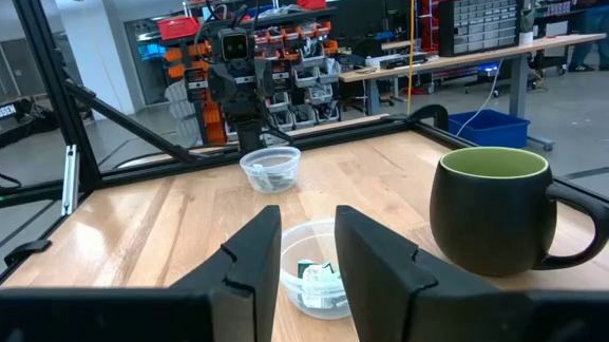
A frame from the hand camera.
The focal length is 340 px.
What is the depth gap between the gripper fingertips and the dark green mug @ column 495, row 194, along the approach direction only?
roughly 15.8 cm

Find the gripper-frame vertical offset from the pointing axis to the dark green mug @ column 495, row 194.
down 7.0 cm

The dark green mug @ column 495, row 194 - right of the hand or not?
yes

